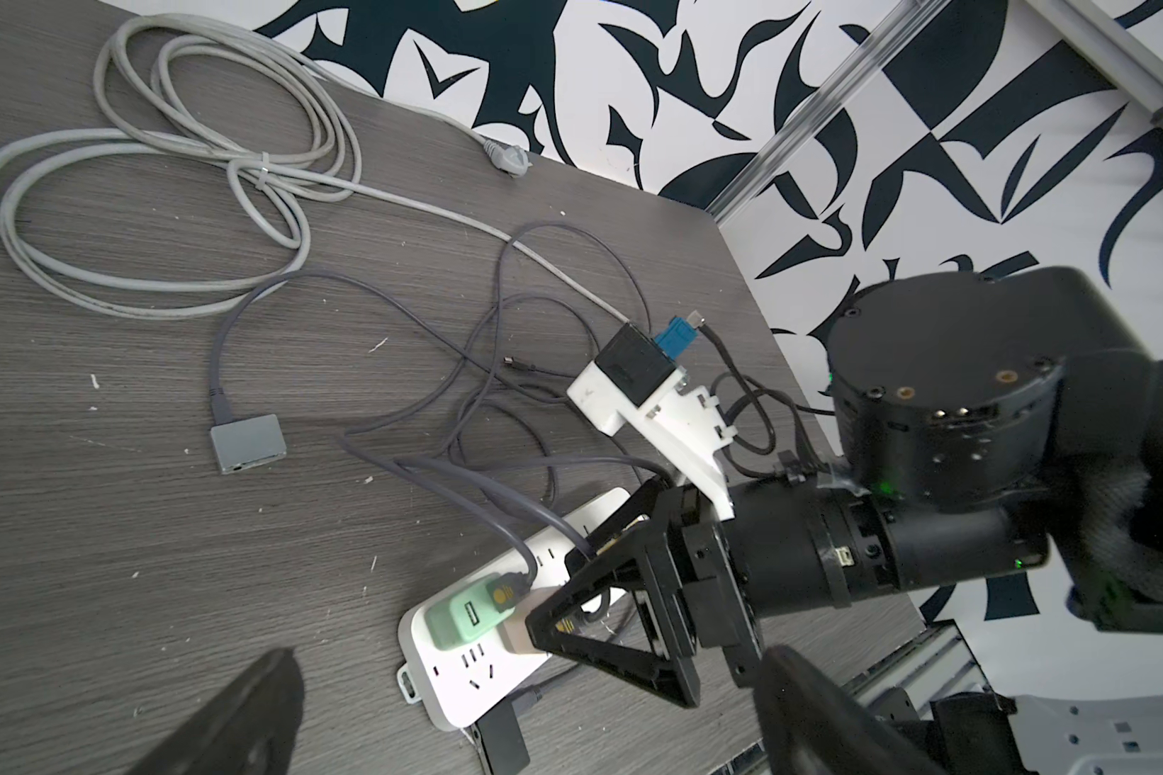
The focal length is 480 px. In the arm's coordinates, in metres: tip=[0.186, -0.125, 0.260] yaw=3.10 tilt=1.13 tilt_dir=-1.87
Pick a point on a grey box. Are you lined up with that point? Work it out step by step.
Grey box: pixel (249, 444)
Where the gripper would land, going straight down: (319, 728)
Offset right in the picture: about -0.079 m
Offset up in the picture: about 0.146 m
Picture right, in the arm's axes = (cos(yaw), sin(yaw)) = (cos(3.10), sin(3.10)) = (-0.999, 0.042)
Picture up, in the arm's axes = (-sin(yaw), cos(yaw)) = (-0.042, -0.999)
Move = offset right * picture right + offset up * picture up = -0.079 * (-0.999, 0.042) + 0.146 * (-0.042, -0.999) = (0.073, -0.149) m
New position = tip + move = (0.186, -0.125) + (0.073, -0.149) = (0.259, -0.274) m
Distance to move = sqrt(0.073^2 + (-0.149)^2) = 0.166 m
Lined up (within 0.02 m)? 0.166 >= 0.02, so no
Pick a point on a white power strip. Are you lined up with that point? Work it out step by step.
White power strip: pixel (462, 680)
Where the gripper would land, going straight down: (319, 728)
Offset right in the picture: about 0.074 m
Offset up in the picture: about 0.023 m
Picture right, in the arm's axes = (cos(yaw), sin(yaw)) = (cos(3.10), sin(3.10)) = (-0.999, 0.042)
Picture up, in the arm's axes = (-sin(yaw), cos(yaw)) = (-0.042, -0.999)
Move = offset right * picture right + offset up * picture up = 0.074 * (-0.999, 0.042) + 0.023 * (-0.042, -0.999) = (-0.075, -0.020) m
New position = tip + move = (0.186, -0.125) + (-0.075, -0.020) = (0.111, -0.145) m
Distance to move = sqrt((-0.075)^2 + (-0.020)^2) = 0.078 m
Lined up (within 0.02 m)? 0.078 >= 0.02, so no
